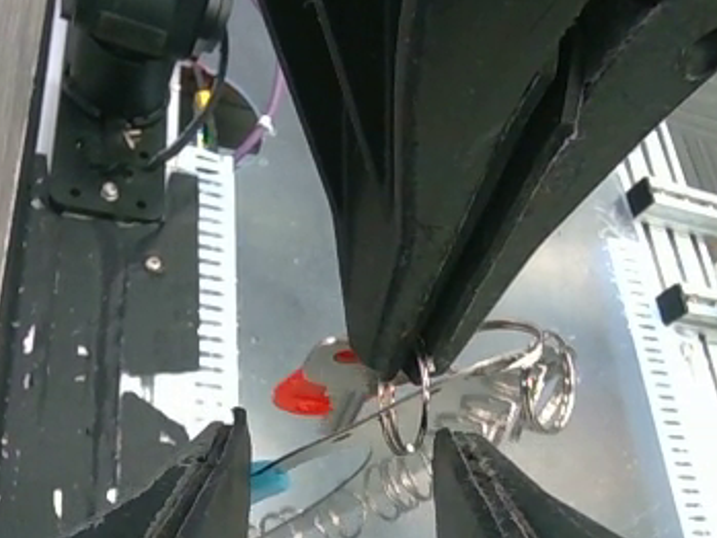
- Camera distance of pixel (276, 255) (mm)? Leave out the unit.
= 550
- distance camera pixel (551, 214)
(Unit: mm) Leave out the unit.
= 114
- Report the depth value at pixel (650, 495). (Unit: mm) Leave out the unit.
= 576
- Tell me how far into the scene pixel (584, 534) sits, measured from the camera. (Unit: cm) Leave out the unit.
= 8.8
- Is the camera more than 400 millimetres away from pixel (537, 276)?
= Yes
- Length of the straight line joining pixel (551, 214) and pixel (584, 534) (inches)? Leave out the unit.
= 1.8
